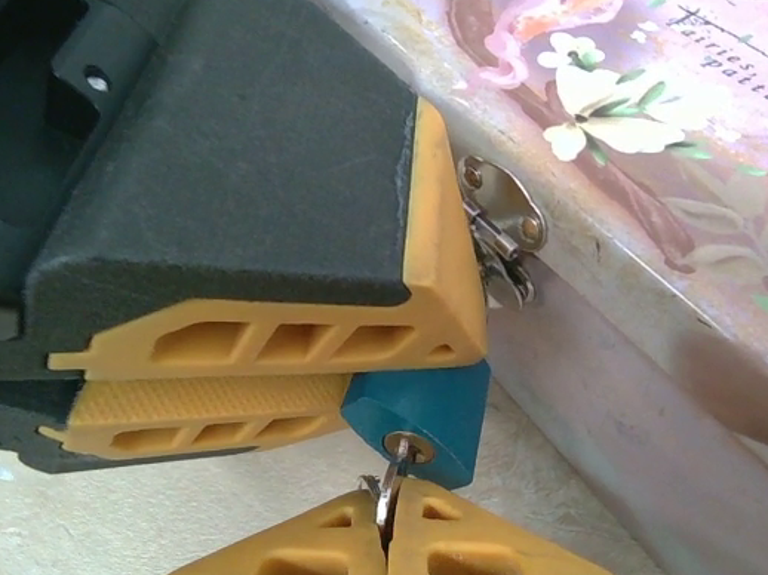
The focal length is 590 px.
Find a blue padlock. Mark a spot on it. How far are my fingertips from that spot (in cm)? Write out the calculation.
Where the fingertips would meet: pixel (392, 516), depth ~ 9.4 cm
Blue padlock: pixel (432, 405), depth ~ 9.2 cm
Ahead = object depth - fingertip depth = 9.2 - 9.4 = -0.2 cm
Right of the fingertips ~ 0.6 cm
Down from the fingertips ~ -1.8 cm
Straight-line distance = sqrt(ahead**2 + right**2 + down**2) = sqrt((-0.2)**2 + 0.6**2 + (-1.8)**2) = 1.9 cm
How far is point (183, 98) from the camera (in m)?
0.062
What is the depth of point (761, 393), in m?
0.079
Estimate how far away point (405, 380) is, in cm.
9.3
